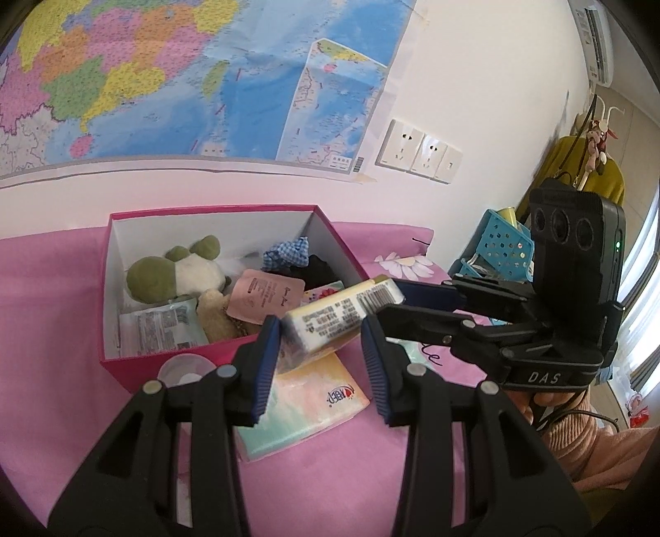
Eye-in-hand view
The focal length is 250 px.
Question: What's the depth of the fluffy green-and-white frog toy at pixel 173,273 in this frame? Round it. Answer in a sentence.
Answer: Seen from the camera, the fluffy green-and-white frog toy at pixel 173,273 lies at a depth of 10 inches.

Question: In this image, is the spot at pixel 372,224 over 40 inches away from the camera? Write 1 for yes and 0 for no.
Answer: 0

Question: please estimate depth for the pink cardboard box at pixel 135,364
Round it. Answer in a sentence.
Answer: The picture puts the pink cardboard box at pixel 135,364 at a depth of 5 inches.

Question: Which one is closer up, the yellow-and-white shiny tissue pack at pixel 330,318 or the spot at pixel 390,279? Answer in a sentence.
Answer: In the depth comparison of the yellow-and-white shiny tissue pack at pixel 330,318 and the spot at pixel 390,279, the closer one is the yellow-and-white shiny tissue pack at pixel 330,318.

Question: how far apart the fluffy green-and-white frog toy at pixel 173,273 and the pink cardboard box at pixel 135,364
Round it. Answer in a sentence.
Answer: A straight line from the fluffy green-and-white frog toy at pixel 173,273 to the pink cardboard box at pixel 135,364 would be 5 inches long.

